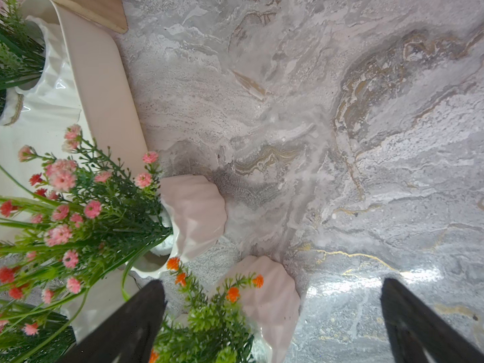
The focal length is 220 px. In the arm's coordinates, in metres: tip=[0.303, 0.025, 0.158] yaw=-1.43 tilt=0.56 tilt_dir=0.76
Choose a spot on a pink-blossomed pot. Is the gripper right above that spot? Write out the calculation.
Pink-blossomed pot: at (192, 201)
Going straight down, the gripper lands at: (319, 215)
Offset right in the picture ~ -0.117 m
Offset up in the picture ~ 0.015 m
Picture right, in the arm's axes = (cos(yaw), sin(yaw)) = (cos(-1.43), sin(-1.43)) = (0.140, -0.990)
Picture up, in the arm's axes = (-sin(yaw), cos(yaw)) = (0.990, 0.140)
Move = offset right * picture right + offset up * picture up = -0.117 * (0.140, -0.990) + 0.015 * (0.990, 0.140) = (-0.002, 0.118) m
Target = tip + move = (0.303, 0.025) + (-0.002, 0.118) = (0.301, 0.143) m
Length of the move = sqrt((-0.002)**2 + 0.118**2) = 0.118 m
Lined up (within 0.02 m)? 0.118 >= 0.02, so no
